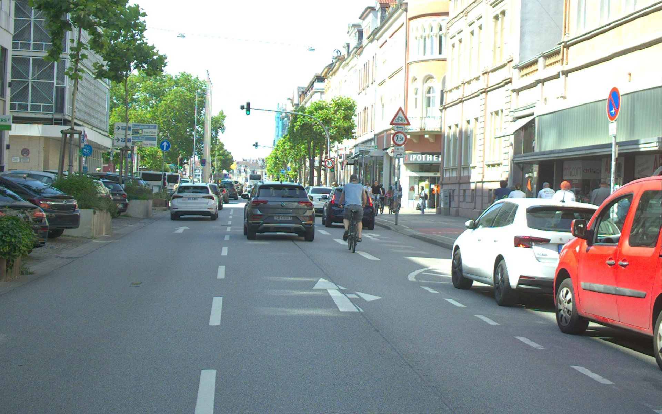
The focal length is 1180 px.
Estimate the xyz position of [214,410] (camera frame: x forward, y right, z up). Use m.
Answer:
(7.92, -0.76, -1.38)

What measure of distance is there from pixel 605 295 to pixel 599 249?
2.06 feet

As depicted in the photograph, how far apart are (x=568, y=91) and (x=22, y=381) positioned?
113 feet

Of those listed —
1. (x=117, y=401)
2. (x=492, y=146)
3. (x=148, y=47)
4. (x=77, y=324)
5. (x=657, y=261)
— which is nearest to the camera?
(x=117, y=401)

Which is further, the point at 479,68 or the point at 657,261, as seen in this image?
the point at 479,68

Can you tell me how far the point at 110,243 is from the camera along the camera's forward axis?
92.7 feet

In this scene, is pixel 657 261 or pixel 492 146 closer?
pixel 657 261

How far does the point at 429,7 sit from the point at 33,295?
64456 mm

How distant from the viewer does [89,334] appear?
1174cm

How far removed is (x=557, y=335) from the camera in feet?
41.7

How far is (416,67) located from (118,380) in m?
71.8

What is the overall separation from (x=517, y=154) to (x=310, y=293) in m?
33.7

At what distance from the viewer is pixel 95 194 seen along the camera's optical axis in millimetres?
30581

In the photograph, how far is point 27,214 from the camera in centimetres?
2188

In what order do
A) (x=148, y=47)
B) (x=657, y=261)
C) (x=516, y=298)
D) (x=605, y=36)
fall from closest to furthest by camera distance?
(x=657, y=261), (x=516, y=298), (x=605, y=36), (x=148, y=47)

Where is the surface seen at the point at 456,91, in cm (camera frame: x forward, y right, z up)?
(6380, 689, 596)

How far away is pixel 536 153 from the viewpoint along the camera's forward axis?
40992mm

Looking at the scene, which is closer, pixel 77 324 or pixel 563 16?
pixel 77 324

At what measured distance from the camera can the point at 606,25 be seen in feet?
122

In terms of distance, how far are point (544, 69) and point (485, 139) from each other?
37.6ft

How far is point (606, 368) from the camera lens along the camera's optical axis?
1053cm

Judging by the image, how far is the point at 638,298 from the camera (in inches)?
438

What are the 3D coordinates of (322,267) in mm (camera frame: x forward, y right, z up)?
(20920, -106, -1139)
